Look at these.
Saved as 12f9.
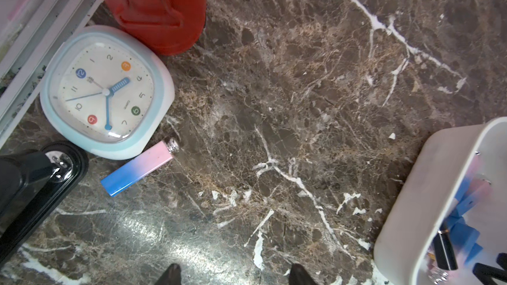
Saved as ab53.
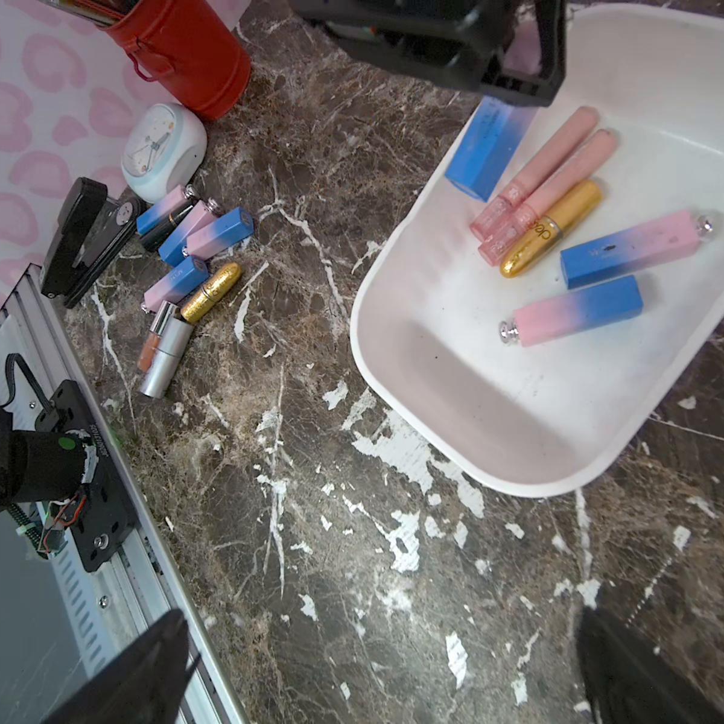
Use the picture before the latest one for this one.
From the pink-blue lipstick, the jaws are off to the right as seen in the photo.
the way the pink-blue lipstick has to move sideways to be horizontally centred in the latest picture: left.
